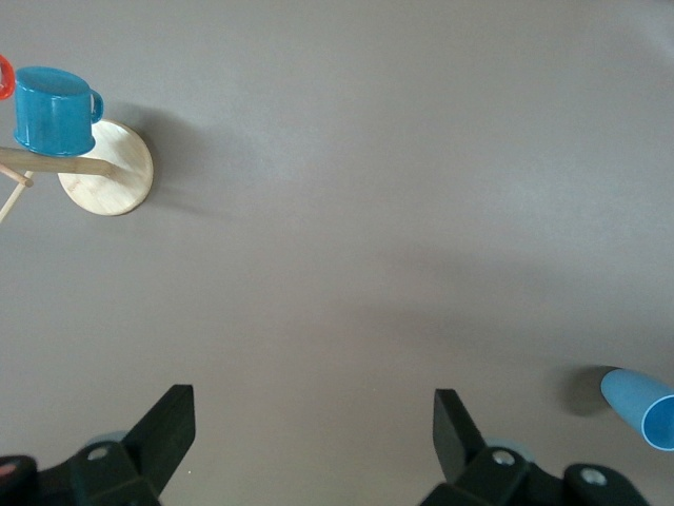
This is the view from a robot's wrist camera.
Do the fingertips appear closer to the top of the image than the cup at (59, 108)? No.
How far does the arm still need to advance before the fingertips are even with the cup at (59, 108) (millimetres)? About 264 millimetres, forward only.
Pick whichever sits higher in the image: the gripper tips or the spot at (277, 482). The gripper tips are higher in the image.
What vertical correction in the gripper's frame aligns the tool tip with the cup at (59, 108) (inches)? It's 7.5 inches up.
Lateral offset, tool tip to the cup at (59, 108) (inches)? 10.9 inches to the left, roughly.
